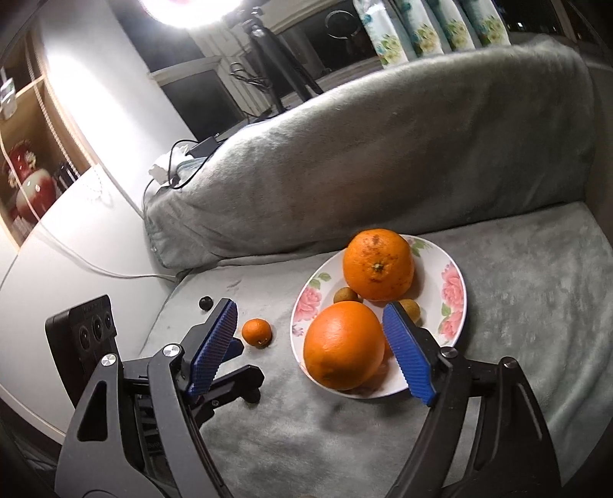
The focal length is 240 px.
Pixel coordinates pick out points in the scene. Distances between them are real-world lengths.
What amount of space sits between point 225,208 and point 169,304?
13.09 inches

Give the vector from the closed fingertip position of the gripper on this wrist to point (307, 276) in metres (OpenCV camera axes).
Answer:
(-0.002, 0.011, 0.203)

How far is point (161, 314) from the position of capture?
480mm

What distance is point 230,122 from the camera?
91.8 cm

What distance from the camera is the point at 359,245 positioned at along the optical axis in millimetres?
221

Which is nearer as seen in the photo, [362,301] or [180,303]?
[362,301]

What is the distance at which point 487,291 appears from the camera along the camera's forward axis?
0.577ft

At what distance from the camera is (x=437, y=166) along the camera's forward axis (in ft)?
0.693

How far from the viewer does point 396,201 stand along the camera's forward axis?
0.256 meters

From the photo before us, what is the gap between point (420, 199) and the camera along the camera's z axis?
24.6 centimetres

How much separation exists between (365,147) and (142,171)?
0.576 meters

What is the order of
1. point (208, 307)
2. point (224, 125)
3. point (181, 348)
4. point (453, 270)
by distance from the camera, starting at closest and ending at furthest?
point (181, 348) → point (453, 270) → point (208, 307) → point (224, 125)

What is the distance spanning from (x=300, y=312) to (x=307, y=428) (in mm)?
128

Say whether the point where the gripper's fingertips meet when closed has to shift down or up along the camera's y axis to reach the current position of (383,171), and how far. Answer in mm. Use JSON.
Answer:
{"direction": "up", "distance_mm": 111}

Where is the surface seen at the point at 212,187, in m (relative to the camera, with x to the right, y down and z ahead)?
(-0.138, -0.079, 0.316)

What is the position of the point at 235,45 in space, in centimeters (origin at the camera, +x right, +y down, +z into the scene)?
(-31.9, -87.1, 73.4)

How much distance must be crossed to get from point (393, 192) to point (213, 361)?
0.238 metres

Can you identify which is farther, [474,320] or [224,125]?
[224,125]

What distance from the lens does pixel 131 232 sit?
18.35 inches

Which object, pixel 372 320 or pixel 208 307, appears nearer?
pixel 372 320

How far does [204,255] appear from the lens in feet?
1.588

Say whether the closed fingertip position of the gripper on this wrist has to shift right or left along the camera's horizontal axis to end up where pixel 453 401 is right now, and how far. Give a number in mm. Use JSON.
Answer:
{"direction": "right", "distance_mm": 41}

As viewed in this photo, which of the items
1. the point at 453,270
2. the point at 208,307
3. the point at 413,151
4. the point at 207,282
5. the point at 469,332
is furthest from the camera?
the point at 207,282

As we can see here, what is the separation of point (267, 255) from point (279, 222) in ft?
0.368

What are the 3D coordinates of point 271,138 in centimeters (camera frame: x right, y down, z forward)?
(-4.2, -11.8, 24.9)

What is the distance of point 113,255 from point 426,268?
2.013 ft

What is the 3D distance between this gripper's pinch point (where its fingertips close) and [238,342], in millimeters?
107
